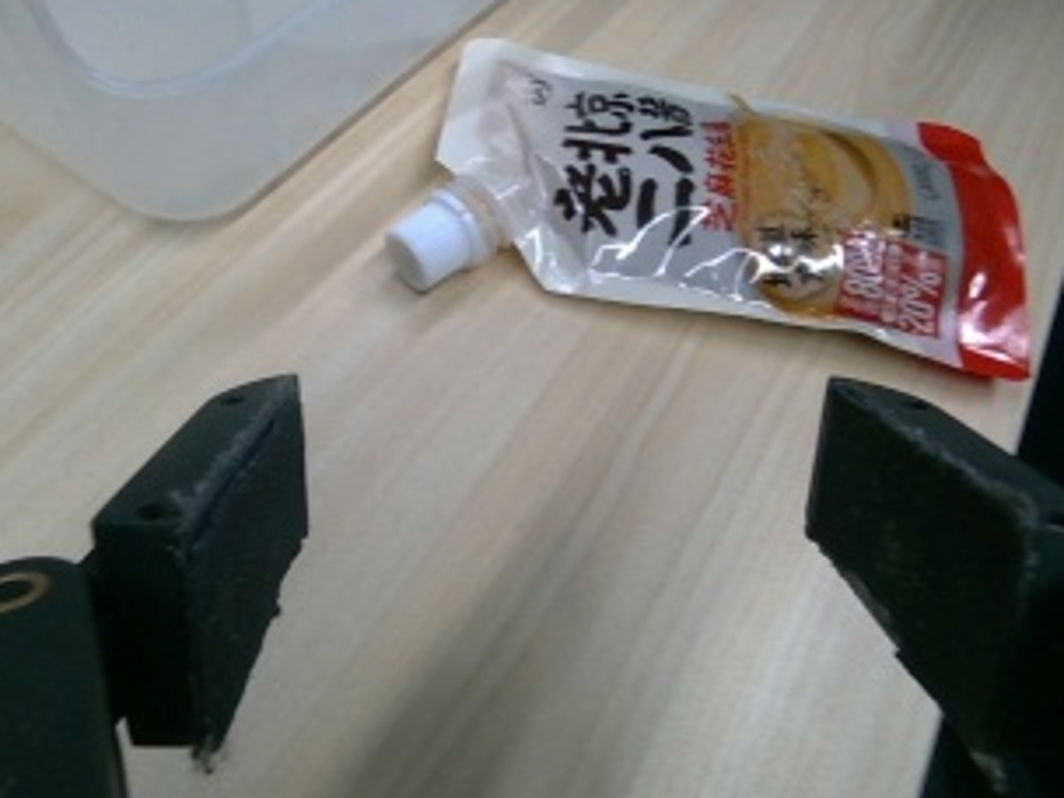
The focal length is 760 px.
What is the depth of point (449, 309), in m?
0.189
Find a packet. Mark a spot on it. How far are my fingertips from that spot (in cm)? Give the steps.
Where the fingertips would meet: pixel (562, 421), depth: about 11.2 cm
Packet: pixel (677, 197), depth: about 19.3 cm
Ahead = object depth - fingertip depth = 19.3 - 11.2 = 8.1 cm
Right of the fingertips: about 3.7 cm
Down from the fingertips: about -5.2 cm
Total distance = sqrt(ahead^2 + right^2 + down^2) = sqrt(8.1^2 + 3.7^2 + (-5.2)^2) = 10.3 cm
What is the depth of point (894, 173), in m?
0.206
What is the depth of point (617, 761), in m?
0.142
